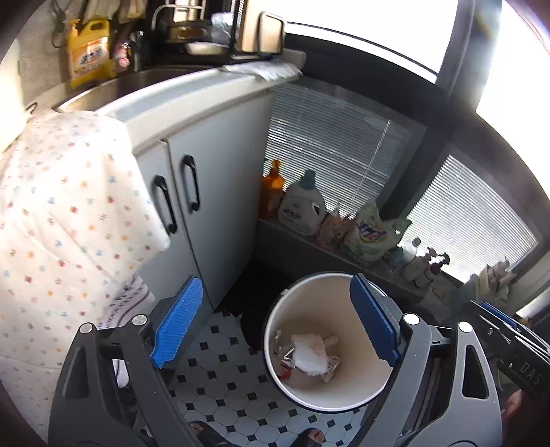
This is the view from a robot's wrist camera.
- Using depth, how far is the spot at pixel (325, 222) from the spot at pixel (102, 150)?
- Approximately 709 mm.
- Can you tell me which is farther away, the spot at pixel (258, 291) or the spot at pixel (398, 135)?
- The farther one is the spot at pixel (258, 291).
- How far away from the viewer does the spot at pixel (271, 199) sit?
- 768 mm, roughly.
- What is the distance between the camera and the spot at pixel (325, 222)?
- It's roughly 757 mm from the lens.
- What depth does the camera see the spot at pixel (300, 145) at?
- Estimated at 690 mm.
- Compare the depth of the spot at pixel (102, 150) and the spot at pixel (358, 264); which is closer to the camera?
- The spot at pixel (102, 150) is closest.
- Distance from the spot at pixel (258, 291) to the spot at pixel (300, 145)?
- Estimated: 696 mm.
